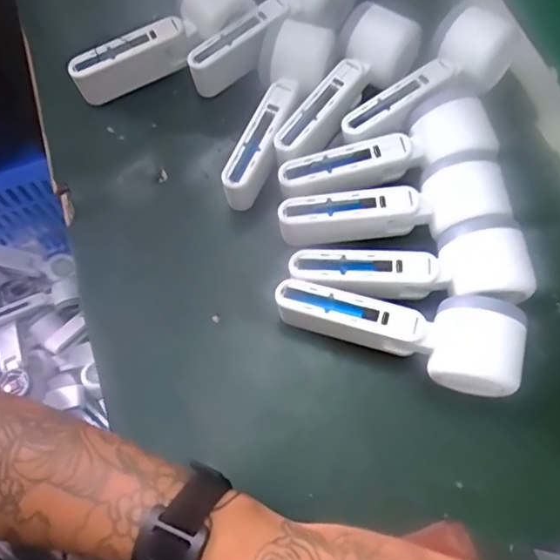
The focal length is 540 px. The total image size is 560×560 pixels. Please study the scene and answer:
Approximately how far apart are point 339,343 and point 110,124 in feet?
0.885

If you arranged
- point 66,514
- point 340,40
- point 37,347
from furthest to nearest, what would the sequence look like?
point 37,347, point 340,40, point 66,514

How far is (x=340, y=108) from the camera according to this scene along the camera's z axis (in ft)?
1.402

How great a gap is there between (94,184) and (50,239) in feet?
2.109

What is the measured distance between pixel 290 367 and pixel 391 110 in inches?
8.38

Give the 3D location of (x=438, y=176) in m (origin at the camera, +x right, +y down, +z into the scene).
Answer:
(0.116, -0.076, 0.396)

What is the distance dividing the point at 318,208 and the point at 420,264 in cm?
8.5

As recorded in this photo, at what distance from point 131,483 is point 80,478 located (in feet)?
0.093

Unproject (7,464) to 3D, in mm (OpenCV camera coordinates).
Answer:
(-151, 102, 297)

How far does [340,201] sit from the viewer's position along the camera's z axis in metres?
0.398

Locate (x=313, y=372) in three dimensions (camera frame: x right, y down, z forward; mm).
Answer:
(25, 68, 399)

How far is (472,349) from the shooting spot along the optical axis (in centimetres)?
34.9

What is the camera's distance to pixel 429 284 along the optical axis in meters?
0.376

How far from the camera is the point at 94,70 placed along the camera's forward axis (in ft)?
1.454

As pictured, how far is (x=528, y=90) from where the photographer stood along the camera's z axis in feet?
1.558

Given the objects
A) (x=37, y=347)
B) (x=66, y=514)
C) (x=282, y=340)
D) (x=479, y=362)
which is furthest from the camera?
(x=37, y=347)

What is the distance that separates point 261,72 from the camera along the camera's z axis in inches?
17.34

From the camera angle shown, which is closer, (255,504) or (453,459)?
(255,504)

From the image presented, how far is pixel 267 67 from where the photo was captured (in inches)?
17.23

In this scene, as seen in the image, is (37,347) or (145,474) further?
(37,347)

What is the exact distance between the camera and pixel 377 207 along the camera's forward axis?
0.390 m

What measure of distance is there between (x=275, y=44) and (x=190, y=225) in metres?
0.160

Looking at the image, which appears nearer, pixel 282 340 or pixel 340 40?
pixel 282 340
